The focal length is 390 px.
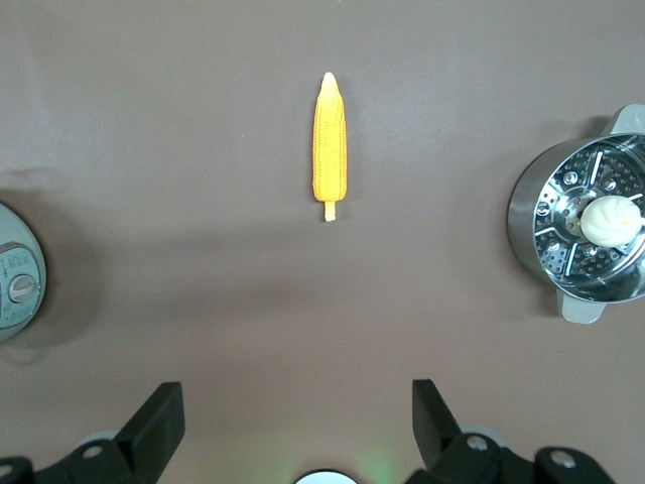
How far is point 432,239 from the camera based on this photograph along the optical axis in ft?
2.02

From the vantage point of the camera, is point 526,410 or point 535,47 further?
point 526,410

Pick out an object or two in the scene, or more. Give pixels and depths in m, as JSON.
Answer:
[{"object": "steamer pot", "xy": [557, 223], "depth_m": 0.609}]

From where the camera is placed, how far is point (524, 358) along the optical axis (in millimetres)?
654

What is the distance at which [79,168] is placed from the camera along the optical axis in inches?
23.57

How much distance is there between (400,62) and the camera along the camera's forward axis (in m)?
0.56

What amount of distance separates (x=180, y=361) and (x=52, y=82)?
0.48 metres

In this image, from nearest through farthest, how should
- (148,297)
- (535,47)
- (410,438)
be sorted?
(535,47) → (148,297) → (410,438)

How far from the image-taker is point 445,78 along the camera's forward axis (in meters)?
0.57

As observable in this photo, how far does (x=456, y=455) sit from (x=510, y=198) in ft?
1.88

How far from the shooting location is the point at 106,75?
57.1 cm

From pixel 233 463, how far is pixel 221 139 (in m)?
0.57

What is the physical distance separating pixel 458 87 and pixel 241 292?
0.46m

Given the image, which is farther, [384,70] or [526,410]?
[526,410]

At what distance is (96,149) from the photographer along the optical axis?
1.945 ft

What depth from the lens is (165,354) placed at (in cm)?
65.9

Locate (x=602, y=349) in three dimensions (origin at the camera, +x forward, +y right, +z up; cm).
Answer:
(65.0, 46.6, -17.8)

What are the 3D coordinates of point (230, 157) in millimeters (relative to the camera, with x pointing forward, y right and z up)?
(594, -144, 131)
